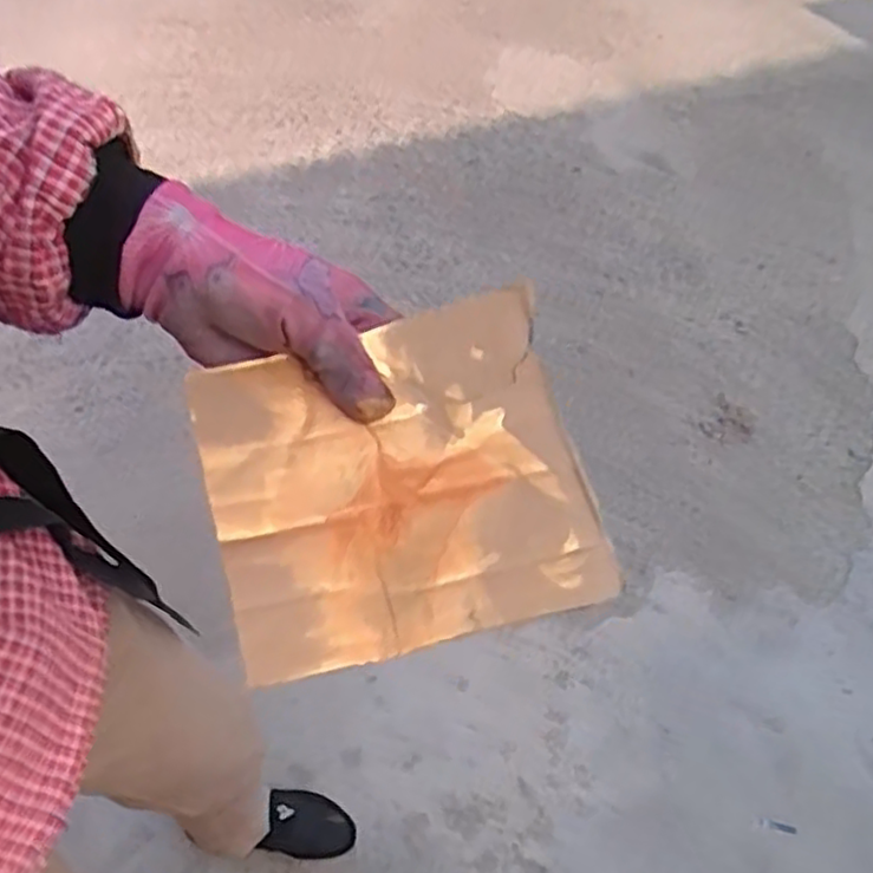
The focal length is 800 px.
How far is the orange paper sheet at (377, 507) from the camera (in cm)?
32.7
